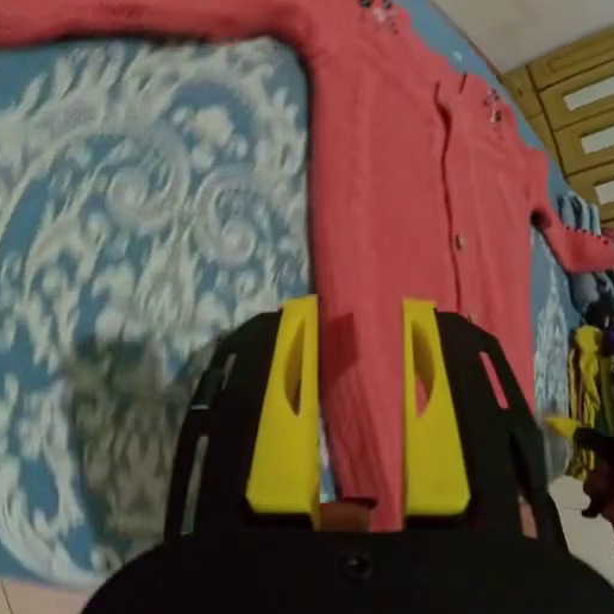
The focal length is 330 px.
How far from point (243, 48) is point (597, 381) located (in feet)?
3.162

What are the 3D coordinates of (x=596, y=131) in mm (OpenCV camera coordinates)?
(1802, -1165, 1436)

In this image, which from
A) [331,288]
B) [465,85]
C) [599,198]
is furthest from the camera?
[599,198]

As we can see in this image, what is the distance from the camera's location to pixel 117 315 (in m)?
0.205

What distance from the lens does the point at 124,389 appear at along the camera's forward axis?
0.653 ft

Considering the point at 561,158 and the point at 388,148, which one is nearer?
the point at 388,148

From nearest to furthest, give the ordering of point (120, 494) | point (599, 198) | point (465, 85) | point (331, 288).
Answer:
point (120, 494) < point (331, 288) < point (465, 85) < point (599, 198)

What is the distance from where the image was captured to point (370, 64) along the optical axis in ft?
1.196

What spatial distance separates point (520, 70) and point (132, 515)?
3282 mm

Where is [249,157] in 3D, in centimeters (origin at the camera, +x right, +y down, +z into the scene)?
(-5.3, -13.0, 27.7)

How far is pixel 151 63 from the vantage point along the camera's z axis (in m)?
0.233

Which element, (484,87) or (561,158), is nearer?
(484,87)

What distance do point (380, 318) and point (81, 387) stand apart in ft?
0.817

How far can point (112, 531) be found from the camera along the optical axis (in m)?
0.171

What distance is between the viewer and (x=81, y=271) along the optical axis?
0.195m

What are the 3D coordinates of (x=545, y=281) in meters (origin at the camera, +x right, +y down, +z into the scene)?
(0.539, -0.062, 0.634)

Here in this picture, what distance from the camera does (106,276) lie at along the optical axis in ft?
0.670

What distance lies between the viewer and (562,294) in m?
0.697

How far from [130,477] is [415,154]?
453mm

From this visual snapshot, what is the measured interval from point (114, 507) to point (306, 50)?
17.21 inches

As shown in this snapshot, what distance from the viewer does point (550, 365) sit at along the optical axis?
1.932 feet

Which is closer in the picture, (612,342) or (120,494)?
(120,494)

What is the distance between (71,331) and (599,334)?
1.013 metres
